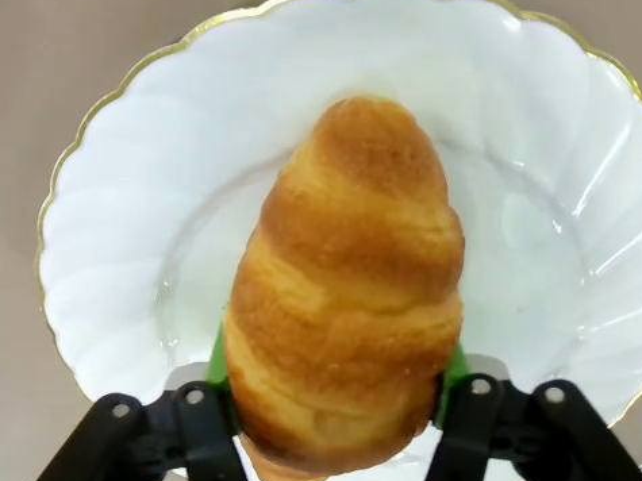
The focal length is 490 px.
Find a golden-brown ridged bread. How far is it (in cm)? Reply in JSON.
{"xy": [342, 323], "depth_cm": 9.9}
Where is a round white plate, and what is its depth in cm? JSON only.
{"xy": [564, 165], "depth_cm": 11.6}
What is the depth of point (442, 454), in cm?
8.1
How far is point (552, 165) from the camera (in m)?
0.12
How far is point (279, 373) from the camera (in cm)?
10.0
